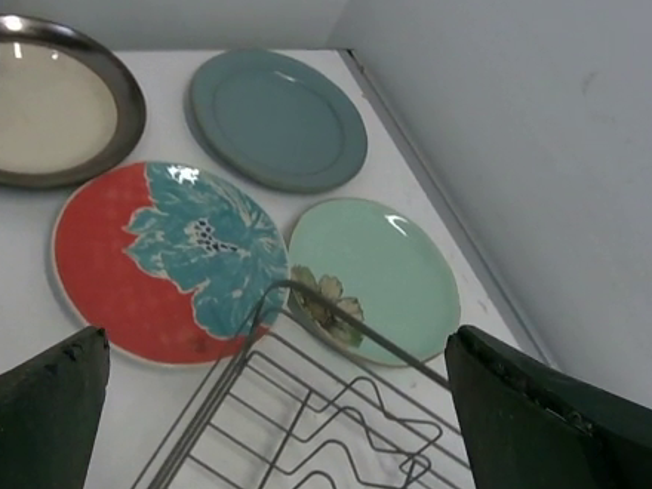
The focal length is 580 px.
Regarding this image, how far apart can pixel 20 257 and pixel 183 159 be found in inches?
7.55

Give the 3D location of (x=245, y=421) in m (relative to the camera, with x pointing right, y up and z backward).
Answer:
(-0.066, -0.143, -0.466)

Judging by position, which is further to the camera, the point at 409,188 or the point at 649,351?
the point at 409,188

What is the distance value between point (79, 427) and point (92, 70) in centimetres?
56.1

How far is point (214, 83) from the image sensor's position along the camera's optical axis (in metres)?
0.659

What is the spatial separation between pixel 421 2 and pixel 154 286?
53.9 cm

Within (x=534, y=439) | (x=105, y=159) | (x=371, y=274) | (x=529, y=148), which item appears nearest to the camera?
(x=534, y=439)

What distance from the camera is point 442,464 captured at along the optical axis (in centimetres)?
52.9

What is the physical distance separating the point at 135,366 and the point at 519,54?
21.37 inches

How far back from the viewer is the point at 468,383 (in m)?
0.134

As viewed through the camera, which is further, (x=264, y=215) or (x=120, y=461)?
(x=264, y=215)

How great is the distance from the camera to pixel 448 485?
0.518 metres

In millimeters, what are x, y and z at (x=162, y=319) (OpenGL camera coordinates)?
(-137, -62, -476)

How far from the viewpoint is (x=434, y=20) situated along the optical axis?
0.773 m

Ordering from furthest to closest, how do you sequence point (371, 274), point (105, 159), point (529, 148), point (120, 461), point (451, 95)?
1. point (451, 95)
2. point (529, 148)
3. point (371, 274)
4. point (105, 159)
5. point (120, 461)

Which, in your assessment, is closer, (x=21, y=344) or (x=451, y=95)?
(x=21, y=344)

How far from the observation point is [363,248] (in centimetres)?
62.1

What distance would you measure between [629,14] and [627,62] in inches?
1.82

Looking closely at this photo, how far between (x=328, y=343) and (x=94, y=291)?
21.1 centimetres

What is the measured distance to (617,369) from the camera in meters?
0.652

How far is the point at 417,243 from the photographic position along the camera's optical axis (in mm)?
653

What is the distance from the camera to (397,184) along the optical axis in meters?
0.709

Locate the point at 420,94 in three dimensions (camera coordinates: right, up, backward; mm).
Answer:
(128, 206, -812)
